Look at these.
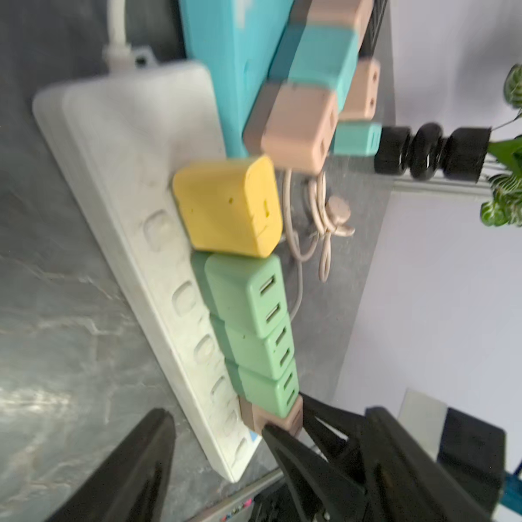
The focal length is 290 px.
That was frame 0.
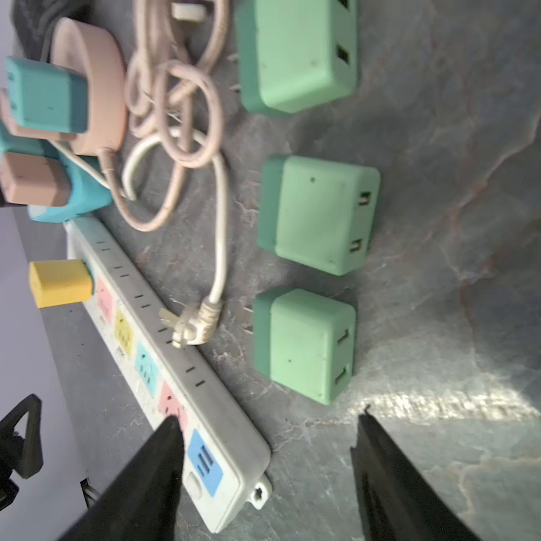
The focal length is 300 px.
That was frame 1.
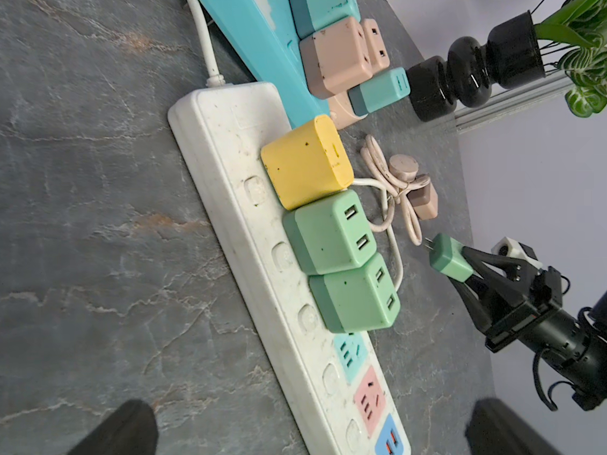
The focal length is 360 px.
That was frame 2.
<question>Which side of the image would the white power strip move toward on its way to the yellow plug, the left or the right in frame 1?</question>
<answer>left</answer>
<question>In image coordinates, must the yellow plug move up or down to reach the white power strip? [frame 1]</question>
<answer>down</answer>
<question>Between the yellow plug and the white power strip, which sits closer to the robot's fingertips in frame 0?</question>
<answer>yellow plug</answer>
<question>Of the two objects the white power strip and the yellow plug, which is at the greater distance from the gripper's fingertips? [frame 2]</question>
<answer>white power strip</answer>
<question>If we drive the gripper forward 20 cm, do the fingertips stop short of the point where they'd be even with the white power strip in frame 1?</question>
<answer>no</answer>
